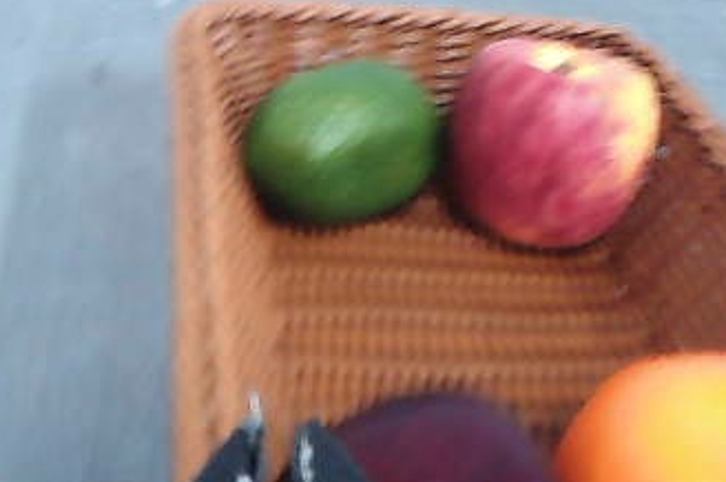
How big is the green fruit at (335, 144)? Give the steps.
Physical span ≈ 7.0 cm
Edges: (249, 166), (436, 119)
Span in the image = √((436 - 249)² + (166 - 119)²) = 193 px
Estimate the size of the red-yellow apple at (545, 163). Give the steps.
Physical span ≈ 7.3 cm
Edges: (526, 244), (573, 46)
Span in the image = √((573 - 526)² + (244 - 46)²) = 204 px
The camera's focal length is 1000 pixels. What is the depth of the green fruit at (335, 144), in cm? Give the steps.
Depth = focal length · physical span / span in the image = 1000 · 7.0 / 193 = 36.3 cm
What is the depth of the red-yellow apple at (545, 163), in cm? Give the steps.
Depth = focal length · physical span / span in the image = 1000 · 7.3 / 204 = 35.8 cm
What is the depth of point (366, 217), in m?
0.363
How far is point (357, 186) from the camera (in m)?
0.346
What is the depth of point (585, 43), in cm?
41.1
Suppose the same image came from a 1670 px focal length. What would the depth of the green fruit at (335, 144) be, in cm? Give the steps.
Depth = focal length · physical span / span in the image = 1670 · 7.0 / 193 = 60.6 cm
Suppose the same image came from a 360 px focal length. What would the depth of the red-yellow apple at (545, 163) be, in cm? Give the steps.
Depth = focal length · physical span / span in the image = 360 · 7.3 / 204 = 12.9 cm
